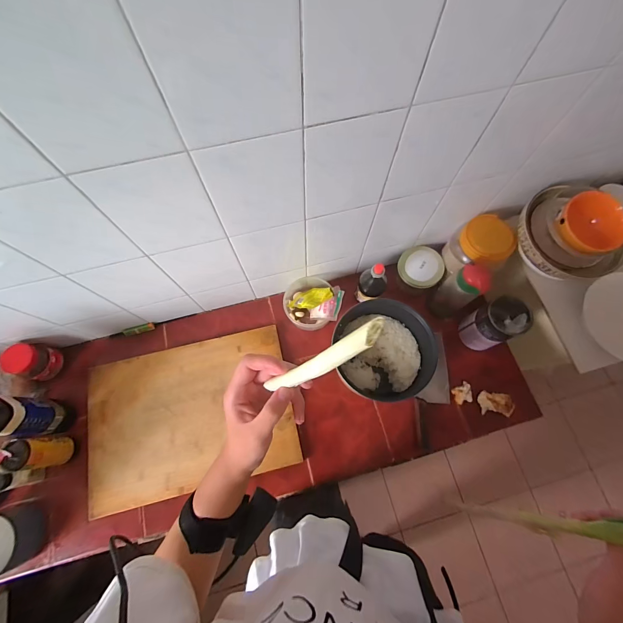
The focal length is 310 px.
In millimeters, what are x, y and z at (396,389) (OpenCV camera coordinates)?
(210, 192, 753)

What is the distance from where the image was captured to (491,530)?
1193mm

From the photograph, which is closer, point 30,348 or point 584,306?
point 584,306

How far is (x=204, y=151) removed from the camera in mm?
391

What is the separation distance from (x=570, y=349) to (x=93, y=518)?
1.103 meters

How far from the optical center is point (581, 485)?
1.221m

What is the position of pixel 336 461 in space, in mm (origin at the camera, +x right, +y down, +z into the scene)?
(60, 361, 733)

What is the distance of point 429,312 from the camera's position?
0.851 m

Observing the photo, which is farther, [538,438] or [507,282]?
[538,438]

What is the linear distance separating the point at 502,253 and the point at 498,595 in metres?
1.287

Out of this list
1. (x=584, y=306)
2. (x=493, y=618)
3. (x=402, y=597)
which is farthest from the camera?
(x=493, y=618)

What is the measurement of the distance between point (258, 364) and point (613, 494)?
1666 mm

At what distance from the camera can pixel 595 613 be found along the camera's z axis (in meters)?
0.307

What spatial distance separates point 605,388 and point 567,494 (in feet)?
1.537

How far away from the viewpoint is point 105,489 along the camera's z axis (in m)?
0.690

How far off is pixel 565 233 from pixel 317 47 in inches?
24.16

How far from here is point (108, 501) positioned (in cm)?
68.2

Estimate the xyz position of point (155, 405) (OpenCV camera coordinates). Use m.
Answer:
(-0.384, 0.230, 0.750)

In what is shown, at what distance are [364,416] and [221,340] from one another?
420 mm

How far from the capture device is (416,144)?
47.7 centimetres

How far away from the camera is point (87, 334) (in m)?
0.784

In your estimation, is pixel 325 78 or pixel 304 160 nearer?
pixel 325 78

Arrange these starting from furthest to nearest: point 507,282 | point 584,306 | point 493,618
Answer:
point 493,618
point 507,282
point 584,306
